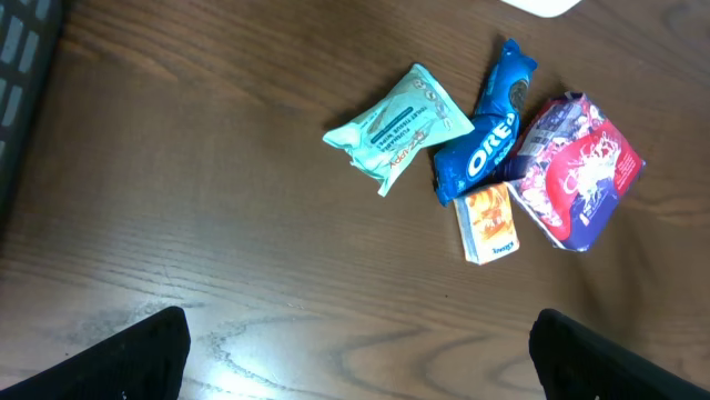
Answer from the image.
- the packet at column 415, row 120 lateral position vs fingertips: 5 centimeters right
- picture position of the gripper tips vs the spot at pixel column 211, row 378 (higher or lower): higher
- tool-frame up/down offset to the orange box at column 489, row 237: 12 centimeters down
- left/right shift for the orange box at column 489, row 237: 13 centimeters right
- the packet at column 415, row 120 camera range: 32 centimeters
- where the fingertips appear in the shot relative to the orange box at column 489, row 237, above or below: below
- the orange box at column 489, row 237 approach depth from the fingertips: 24 centimeters
